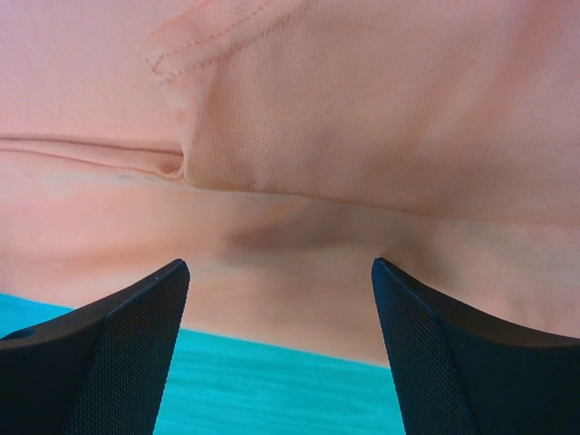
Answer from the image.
I'd like to know the distance between the point at x=177, y=130 and the point at x=234, y=280. Give it in metres. Just the number.
0.08

Which one is more in the foreground, the point at x=177, y=130 or the point at x=92, y=396?
point at x=92, y=396

what's the gap in depth from the point at x=544, y=51 to the point at x=356, y=355
Give it in metres. Just the number.
0.08

Quick sanity check: the point at x=234, y=280 more than 0.4m out from the camera?
nope

Can you tell how far the point at x=332, y=238 is from the camera (metres)? Just the number.
0.16

